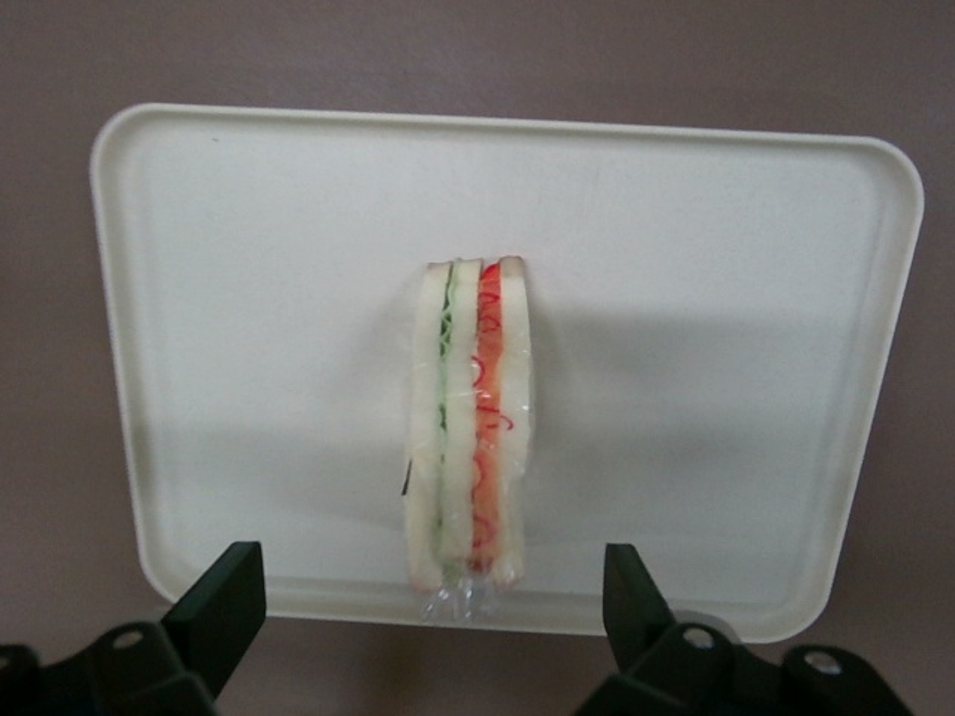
left/right shift for the sandwich @ (470, 424)	0.8 cm right.
pixel of the cream tray	(254, 299)
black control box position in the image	Not found.
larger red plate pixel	Not visible.
